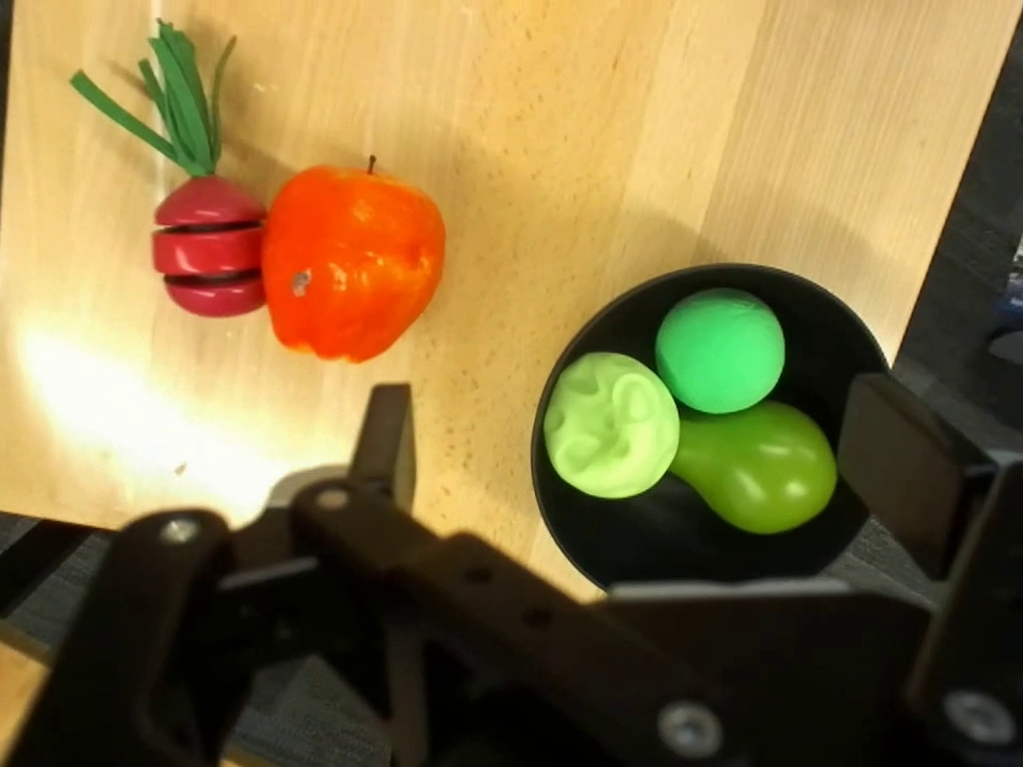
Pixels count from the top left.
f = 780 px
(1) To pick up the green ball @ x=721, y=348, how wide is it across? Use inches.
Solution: Looks like 2.2 in.
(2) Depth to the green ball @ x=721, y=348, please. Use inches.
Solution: 13.2 in.
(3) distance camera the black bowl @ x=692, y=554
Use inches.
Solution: Estimated at 16.2 in.
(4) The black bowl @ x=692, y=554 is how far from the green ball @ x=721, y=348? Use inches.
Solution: It's about 5.1 in.
